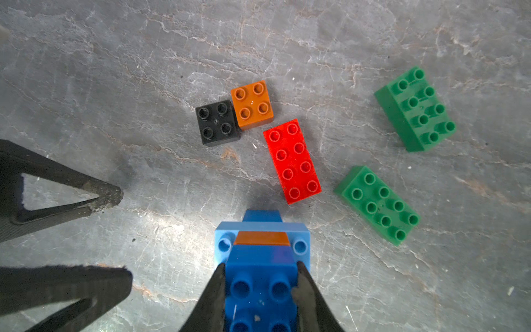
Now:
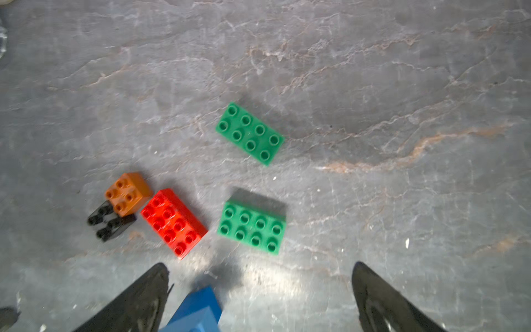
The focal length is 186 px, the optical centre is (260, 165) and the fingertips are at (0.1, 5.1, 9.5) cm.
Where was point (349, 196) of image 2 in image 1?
[475, 220]
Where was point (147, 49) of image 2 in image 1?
out of view
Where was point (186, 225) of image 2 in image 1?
[313, 170]
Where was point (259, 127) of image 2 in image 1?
[439, 106]
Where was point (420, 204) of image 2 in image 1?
out of view
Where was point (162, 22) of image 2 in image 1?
out of view
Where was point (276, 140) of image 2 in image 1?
[452, 127]
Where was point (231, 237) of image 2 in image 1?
[356, 206]
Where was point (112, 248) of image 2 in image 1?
[195, 158]
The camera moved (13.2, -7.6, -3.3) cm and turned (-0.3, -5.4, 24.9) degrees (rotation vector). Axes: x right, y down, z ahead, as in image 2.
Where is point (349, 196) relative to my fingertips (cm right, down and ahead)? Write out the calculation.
In image 1: (475, 220)
Lens distortion: small
With the camera's turn undone = (475, 220) rotated by (0.3, 5.4, -24.9) degrees = (525, 114)
Parallax in x = 525 − 349 = 176 px
Pixels from centre = 525 − 260 = 265 px
Depth = (focal length × move right − pixels from centre × move ahead) / parallax = (186 × 13.2 − 265 × (-3.3)) / 176 = (2455.2 − (-874.5)) / 176 = 3329.7 / 176 = 18.9 cm
Right of the camera ≈ 9.1 cm
Down from the camera ≈ 3.0 cm
From the fingertips = (right, down, depth) − fingertips = (9.1, 3.0, 18.9) − (0.1, 5.1, 9.5) = (9.0, -2.1, 9.4) cm
Between the fingers? no
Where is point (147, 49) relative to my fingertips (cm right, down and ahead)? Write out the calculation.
In image 1: out of view, so can't triangulate
Depth by eye ≈ 21.0 cm
Right of the camera ≈ -12.7 cm
Down from the camera ≈ -12.2 cm
From the fingertips = (right, down, depth) − fingertips = (-12.7, -12.2, 21.0) − (0.1, 5.1, 9.5) = (-12.8, -17.3, 11.5) cm
Between the fingers? no
